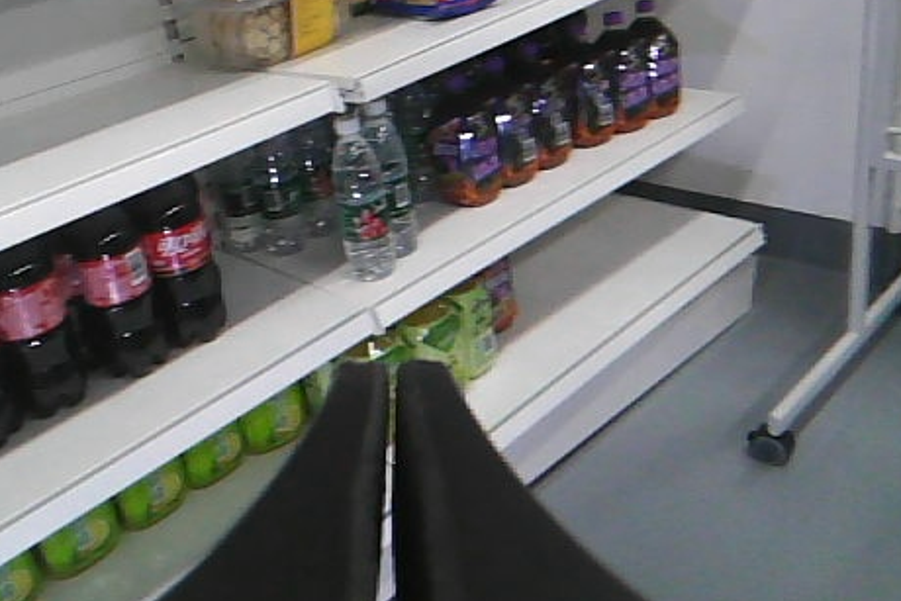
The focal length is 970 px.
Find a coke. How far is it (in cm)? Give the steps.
Location: (189, 304)
Opposite edges: (151, 269), (212, 254)
Span in the image = sqrt((212 - 151)^2 + (269 - 254)^2) = 63 px
Real span: about 7.3 cm
Distance = focal length * real span / span in the image = 970 * 7.3 / 63 = 112.4 cm
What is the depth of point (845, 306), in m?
1.85
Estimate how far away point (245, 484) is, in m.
1.31
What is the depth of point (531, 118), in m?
1.50
